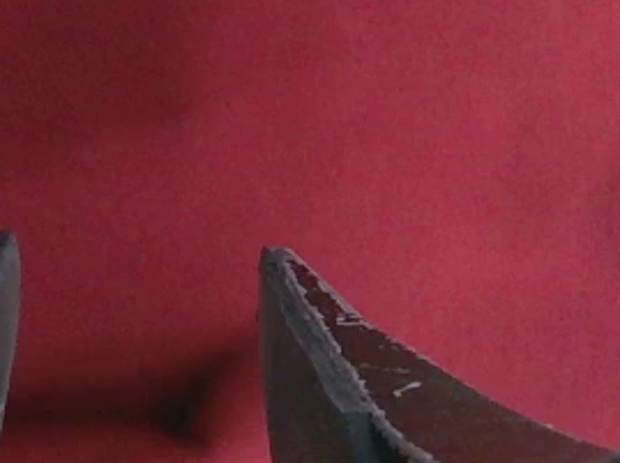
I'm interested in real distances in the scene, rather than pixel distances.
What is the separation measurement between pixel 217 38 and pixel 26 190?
0.052 metres

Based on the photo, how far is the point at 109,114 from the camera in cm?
18.5

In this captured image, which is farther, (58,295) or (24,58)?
(58,295)

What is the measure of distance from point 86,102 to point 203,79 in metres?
0.026

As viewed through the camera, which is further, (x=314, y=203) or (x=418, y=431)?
(x=314, y=203)

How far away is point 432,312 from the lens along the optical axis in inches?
10.42

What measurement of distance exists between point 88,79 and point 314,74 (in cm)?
5.3

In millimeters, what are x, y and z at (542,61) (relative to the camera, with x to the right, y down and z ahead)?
(59, -44, 239)

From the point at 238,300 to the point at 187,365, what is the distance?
0.021 metres

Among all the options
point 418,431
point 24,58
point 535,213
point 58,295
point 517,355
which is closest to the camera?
point 418,431

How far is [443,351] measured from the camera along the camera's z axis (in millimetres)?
276

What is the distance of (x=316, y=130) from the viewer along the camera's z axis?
21.4 cm

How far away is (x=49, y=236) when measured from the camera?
19.2 centimetres

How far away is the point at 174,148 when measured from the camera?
19.7 centimetres

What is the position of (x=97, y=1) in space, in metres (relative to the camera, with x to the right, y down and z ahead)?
(-0.042, -0.046, 0.172)

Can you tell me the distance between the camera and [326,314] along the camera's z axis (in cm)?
11.3

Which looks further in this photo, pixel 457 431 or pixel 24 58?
pixel 24 58

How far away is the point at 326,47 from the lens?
0.204 meters

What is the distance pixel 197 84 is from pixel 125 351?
69 mm

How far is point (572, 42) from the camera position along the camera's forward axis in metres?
0.240

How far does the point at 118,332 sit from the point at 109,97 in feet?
0.197

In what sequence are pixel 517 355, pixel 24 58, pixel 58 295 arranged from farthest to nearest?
pixel 517 355 > pixel 58 295 > pixel 24 58

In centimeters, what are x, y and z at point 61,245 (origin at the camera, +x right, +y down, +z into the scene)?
(-5.5, 0.3, 19.5)
